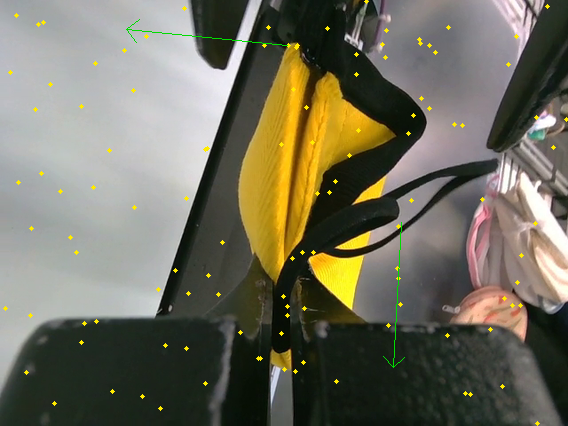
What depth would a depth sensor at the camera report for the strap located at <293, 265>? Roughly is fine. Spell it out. Ten centimetres
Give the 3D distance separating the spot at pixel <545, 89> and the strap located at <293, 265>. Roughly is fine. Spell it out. Eight centimetres
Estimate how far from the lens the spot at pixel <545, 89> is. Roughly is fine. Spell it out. Eight centimetres
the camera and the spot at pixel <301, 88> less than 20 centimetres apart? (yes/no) Yes
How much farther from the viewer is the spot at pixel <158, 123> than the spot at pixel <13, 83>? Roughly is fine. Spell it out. Five centimetres
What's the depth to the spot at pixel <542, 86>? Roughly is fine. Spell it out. Eight centimetres
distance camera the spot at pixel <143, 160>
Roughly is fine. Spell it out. Twenty-eight centimetres
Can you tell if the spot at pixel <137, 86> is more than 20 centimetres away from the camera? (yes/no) Yes
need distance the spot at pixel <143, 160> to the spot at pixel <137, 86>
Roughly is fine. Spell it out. Six centimetres
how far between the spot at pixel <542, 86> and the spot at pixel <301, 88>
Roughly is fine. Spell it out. Six centimetres
